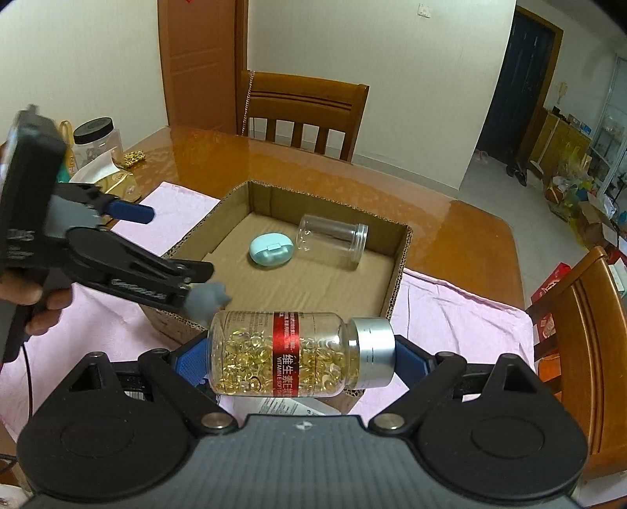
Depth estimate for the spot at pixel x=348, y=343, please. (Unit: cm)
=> 12.4cm
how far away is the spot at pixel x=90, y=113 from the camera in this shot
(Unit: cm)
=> 89.9cm
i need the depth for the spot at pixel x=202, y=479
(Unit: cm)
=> 3.8cm
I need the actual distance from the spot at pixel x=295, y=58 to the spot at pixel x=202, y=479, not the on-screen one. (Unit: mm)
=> 2257mm
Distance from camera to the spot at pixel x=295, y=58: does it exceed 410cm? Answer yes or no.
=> no
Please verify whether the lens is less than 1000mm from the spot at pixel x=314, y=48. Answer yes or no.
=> no
